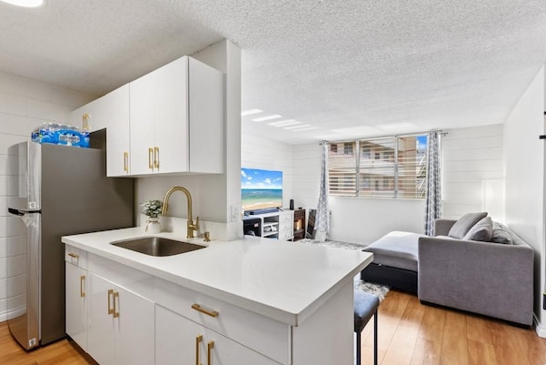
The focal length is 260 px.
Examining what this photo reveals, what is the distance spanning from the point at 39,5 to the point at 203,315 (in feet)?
6.30

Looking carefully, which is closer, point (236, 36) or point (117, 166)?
point (236, 36)

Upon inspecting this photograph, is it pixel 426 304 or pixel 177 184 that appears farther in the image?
pixel 426 304

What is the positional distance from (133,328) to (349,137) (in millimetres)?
4953

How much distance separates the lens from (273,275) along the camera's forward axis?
1.16 m

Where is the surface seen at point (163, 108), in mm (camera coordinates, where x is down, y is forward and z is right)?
(-496, 1751, -739)

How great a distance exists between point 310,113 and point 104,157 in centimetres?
253

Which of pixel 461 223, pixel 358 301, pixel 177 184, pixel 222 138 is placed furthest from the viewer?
pixel 461 223

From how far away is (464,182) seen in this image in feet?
14.5

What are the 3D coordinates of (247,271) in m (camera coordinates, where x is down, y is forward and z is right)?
(0.41, 1.20, -0.12)

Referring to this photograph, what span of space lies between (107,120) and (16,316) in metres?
1.70

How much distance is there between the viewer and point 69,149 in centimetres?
210

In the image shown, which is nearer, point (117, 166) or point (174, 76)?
point (174, 76)

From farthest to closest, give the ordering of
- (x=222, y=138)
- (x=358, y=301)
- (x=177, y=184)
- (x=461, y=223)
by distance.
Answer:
(x=461, y=223)
(x=177, y=184)
(x=222, y=138)
(x=358, y=301)

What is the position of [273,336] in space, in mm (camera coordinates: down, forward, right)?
(519, 876, 4)

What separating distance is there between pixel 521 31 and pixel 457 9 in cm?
62

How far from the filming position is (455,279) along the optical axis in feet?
8.33

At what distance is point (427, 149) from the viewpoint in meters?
4.72

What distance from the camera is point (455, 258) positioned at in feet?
8.34

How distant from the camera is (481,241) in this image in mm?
2511

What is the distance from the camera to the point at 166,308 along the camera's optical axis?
1.25 m

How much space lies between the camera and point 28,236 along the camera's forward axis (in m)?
1.95

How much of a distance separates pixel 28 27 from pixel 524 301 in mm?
4342
